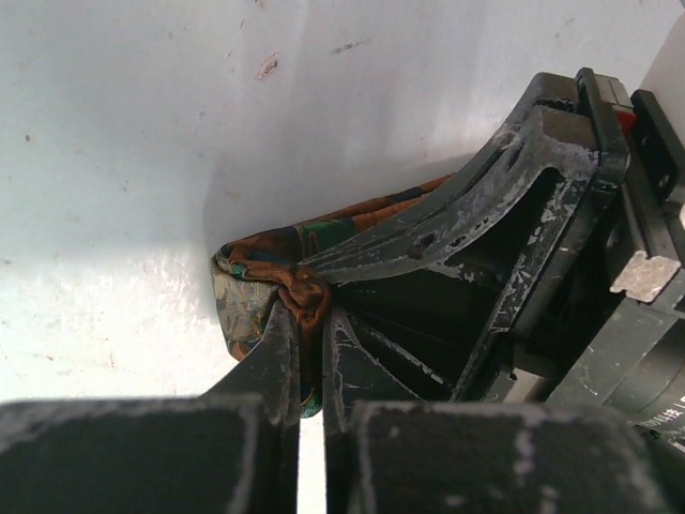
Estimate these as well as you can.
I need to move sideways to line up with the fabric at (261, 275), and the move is 0.017 meters to the left.
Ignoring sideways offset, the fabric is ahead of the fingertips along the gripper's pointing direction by 0.008 meters.
